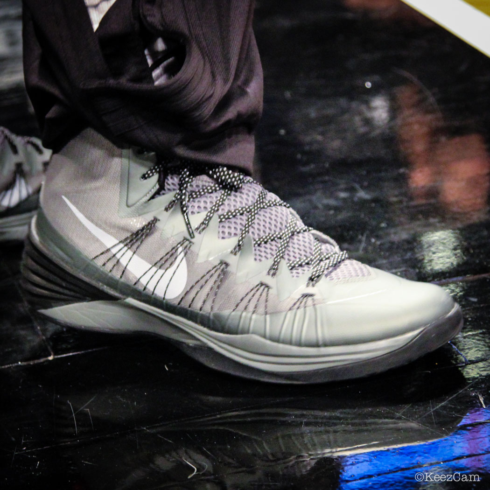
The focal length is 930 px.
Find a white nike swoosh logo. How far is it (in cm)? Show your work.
Pixel: (140, 266)
Opposite edges: (61, 196), (183, 290)
Size in the image = √((183 - 61)² + (290 - 196)²) = 154 px
Real size ≈ 11.0 cm
Distance from the camera = focal length × real size / size in the image = 930 × 11.0 / 154 = 66.4 cm
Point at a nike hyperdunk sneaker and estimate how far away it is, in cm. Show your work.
Pixel: (216, 270)
Opposite edges: (40, 212), (440, 344)
Size in the image = √((440 - 40)² + (344 - 212)²) = 421 px
Real size ≈ 30.0 cm
Distance from the camera = focal length × real size / size in the image = 930 × 30.0 / 421 = 66.3 cm
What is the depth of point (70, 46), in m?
0.612
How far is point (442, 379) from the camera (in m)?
0.637
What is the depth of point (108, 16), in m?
0.602
